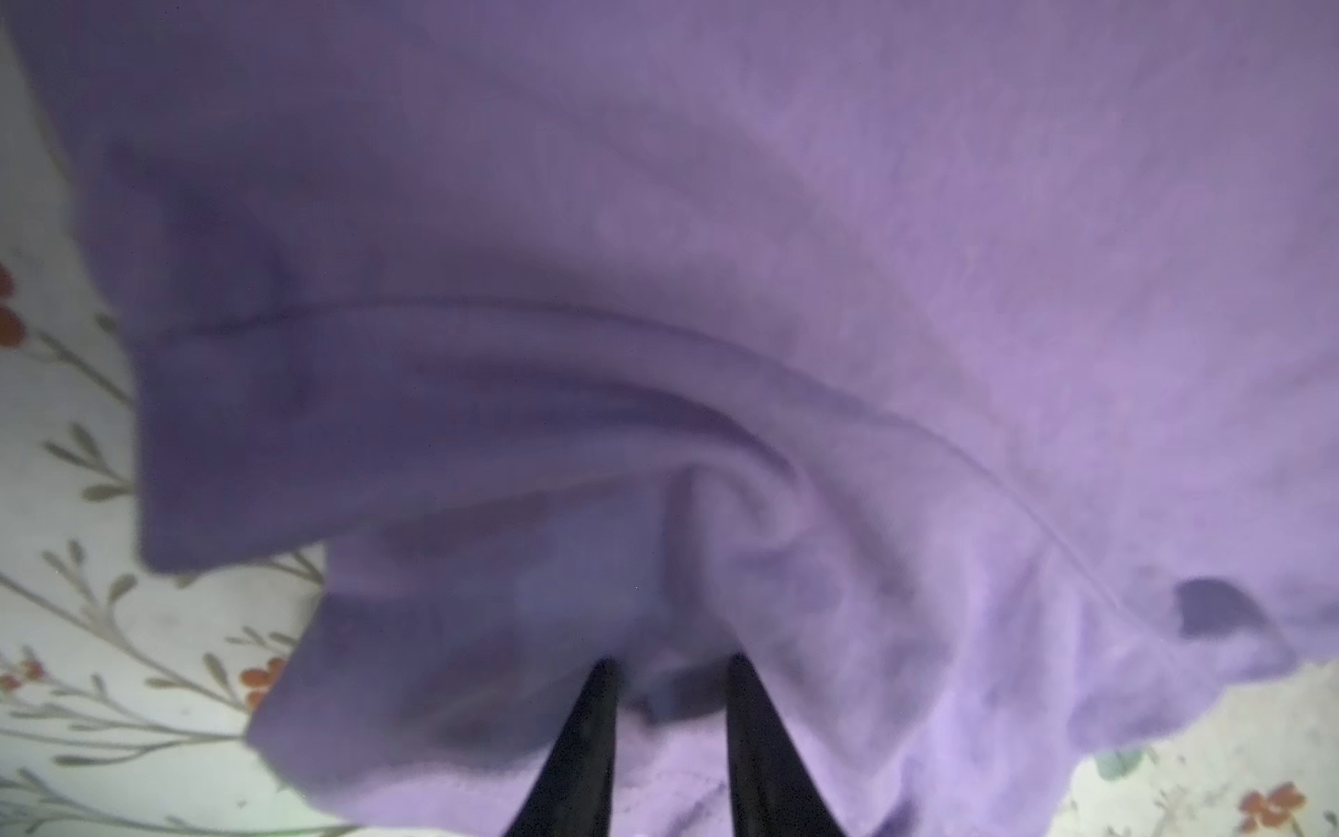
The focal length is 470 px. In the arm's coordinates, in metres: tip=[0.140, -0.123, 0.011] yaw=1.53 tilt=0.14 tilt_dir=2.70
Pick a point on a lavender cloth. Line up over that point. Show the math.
Lavender cloth: pixel (806, 333)
Spot straight below the gripper: (665, 682)
Gap right in the picture: about 0.021 m
Gap up in the picture: about 0.067 m
Picture right, in the arm's axes = (cos(yaw), sin(yaw)) = (cos(1.53), sin(1.53)) = (0.041, 0.999)
Picture up, in the arm's axes = (-sin(yaw), cos(yaw)) = (-0.999, 0.041)
Move = gap right * picture right + gap up * picture up = 0.021 * (0.041, 0.999) + 0.067 * (-0.999, 0.041) = (-0.066, 0.024) m
Goal = tip + move = (0.140, -0.123) + (-0.066, 0.024) = (0.074, -0.099) m
Length of the move = sqrt((-0.066)^2 + 0.024^2) = 0.070 m
Already lined up (within 0.02 m)? 0.070 >= 0.02, so no
